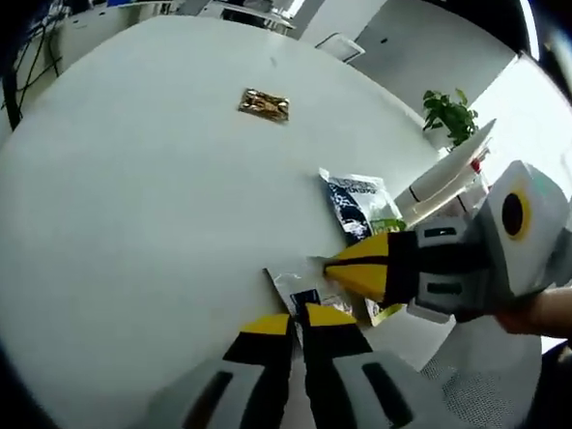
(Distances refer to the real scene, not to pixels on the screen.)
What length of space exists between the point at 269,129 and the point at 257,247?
0.139 meters

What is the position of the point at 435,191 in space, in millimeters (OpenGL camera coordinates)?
(187, 28, -205)

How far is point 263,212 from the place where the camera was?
155 mm

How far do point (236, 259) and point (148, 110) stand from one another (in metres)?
0.177

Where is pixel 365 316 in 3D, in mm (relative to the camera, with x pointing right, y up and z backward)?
(66, -85, -145)

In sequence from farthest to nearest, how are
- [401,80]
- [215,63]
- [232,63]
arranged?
[401,80], [232,63], [215,63]

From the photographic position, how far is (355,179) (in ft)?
0.761

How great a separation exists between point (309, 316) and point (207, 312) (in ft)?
0.195

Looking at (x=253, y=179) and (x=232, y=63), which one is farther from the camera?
(x=232, y=63)

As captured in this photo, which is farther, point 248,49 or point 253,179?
point 248,49

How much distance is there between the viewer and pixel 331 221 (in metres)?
0.181

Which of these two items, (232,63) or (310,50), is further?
(310,50)

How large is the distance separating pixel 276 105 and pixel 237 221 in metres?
0.186

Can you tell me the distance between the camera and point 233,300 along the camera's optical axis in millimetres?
113

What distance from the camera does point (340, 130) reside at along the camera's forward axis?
0.290 metres

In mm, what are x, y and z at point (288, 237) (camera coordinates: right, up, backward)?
(2, -17, -153)

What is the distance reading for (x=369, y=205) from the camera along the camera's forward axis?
213 millimetres

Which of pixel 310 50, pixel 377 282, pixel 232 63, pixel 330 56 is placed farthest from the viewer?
pixel 330 56

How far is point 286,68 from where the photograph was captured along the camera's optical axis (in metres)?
0.368

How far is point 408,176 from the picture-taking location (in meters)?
0.333

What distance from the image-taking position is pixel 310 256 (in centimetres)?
15.3

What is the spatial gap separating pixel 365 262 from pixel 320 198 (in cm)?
7.7

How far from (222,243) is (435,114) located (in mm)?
1048
